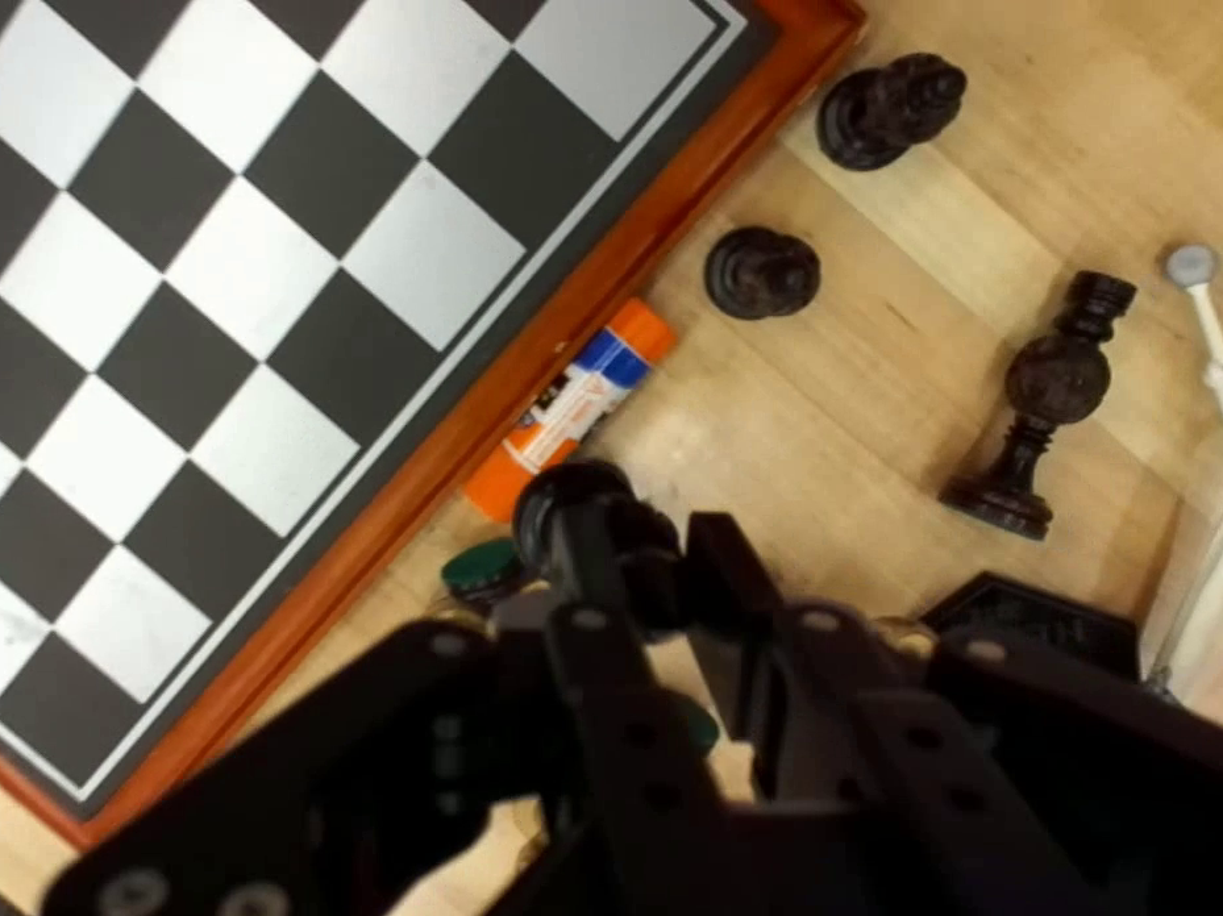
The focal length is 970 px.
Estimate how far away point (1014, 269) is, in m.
0.29
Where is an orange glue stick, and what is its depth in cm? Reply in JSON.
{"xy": [577, 409], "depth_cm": 29.3}
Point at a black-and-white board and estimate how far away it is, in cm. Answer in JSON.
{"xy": [84, 317], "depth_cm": 30.4}
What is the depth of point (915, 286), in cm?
29.3
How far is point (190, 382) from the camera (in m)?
0.30
